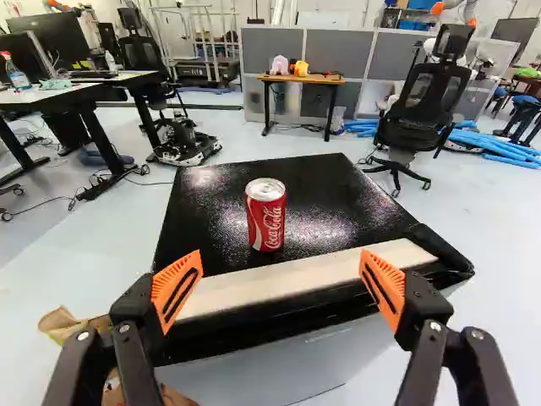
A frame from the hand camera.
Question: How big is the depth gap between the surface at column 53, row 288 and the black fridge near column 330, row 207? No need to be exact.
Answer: 67 cm.

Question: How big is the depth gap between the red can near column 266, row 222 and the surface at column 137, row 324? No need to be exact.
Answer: 17 cm.

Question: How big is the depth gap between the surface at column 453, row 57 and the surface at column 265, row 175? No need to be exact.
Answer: 72 cm.

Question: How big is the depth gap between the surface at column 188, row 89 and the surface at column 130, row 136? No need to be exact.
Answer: 212 cm.

